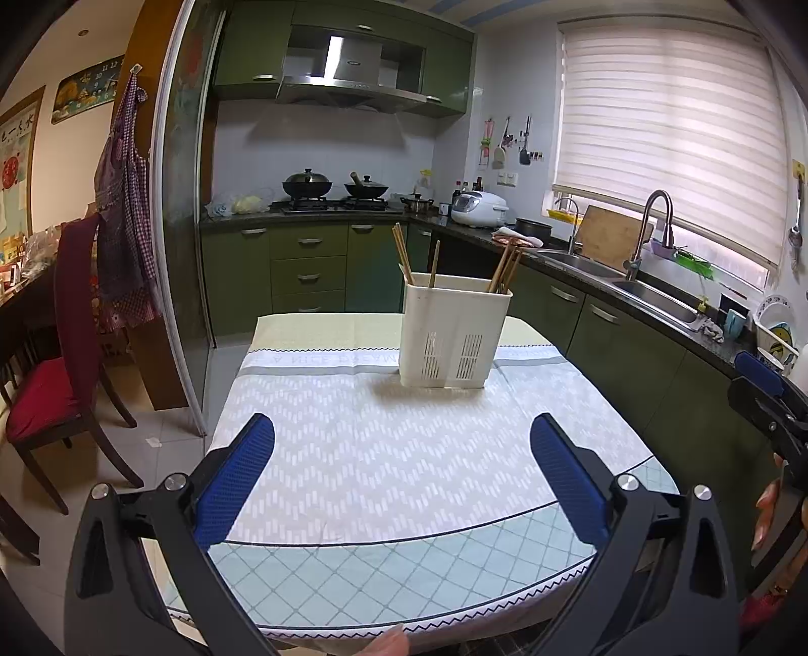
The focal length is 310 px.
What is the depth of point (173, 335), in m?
0.903
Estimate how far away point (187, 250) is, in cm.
119.6
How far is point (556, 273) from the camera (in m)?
1.016
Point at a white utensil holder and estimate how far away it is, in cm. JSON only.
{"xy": [453, 322], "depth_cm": 40.9}
